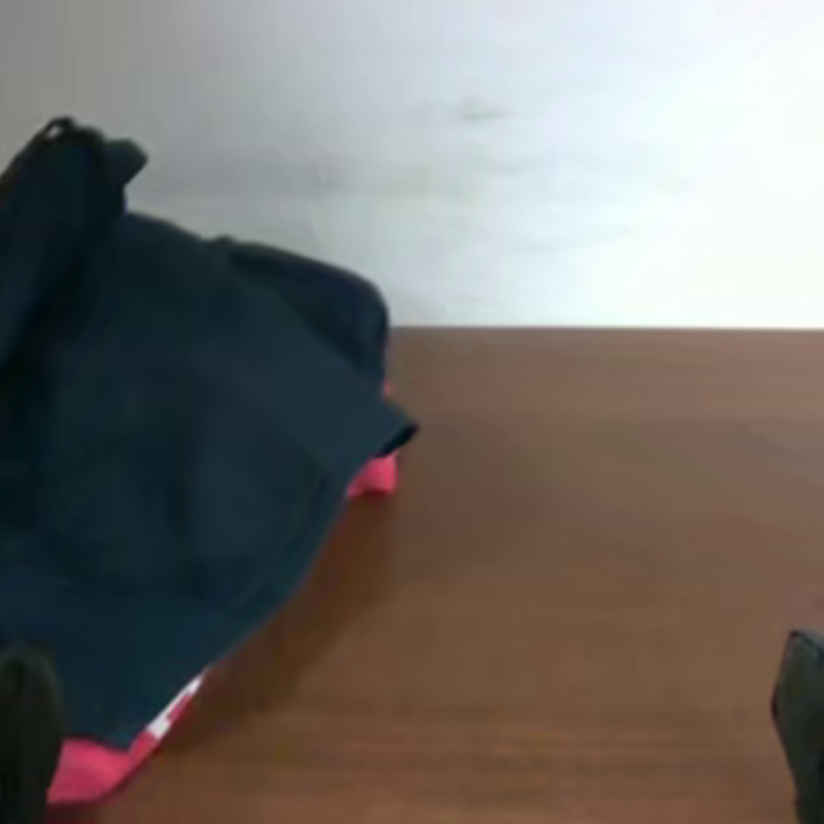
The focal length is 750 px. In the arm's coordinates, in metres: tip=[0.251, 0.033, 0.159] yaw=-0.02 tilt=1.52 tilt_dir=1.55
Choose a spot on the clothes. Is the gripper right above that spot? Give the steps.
Clothes: at (81, 458)
Where the gripper would land: below the picture
Gap right in the picture ≈ -0.147 m
Gap up in the picture ≈ 0.199 m
Picture right, in the arm's axes = (cos(yaw), sin(yaw)) = (cos(-0.02), sin(-0.02)) = (1.000, -0.020)
Picture up, in the arm's axes = (-sin(yaw), cos(yaw)) = (0.020, 1.000)
Move = gap right * picture right + gap up * picture up = -0.147 * (1.000, -0.020) + 0.199 * (0.020, 1.000) = (-0.143, 0.202) m
Goal = tip + move = (0.251, 0.033) + (-0.143, 0.202) = (0.108, 0.235) m
Distance to move = sqrt((-0.143)^2 + 0.202^2) = 0.247 m
Lined up (within 0.02 m)? 0.247 >= 0.02, so no
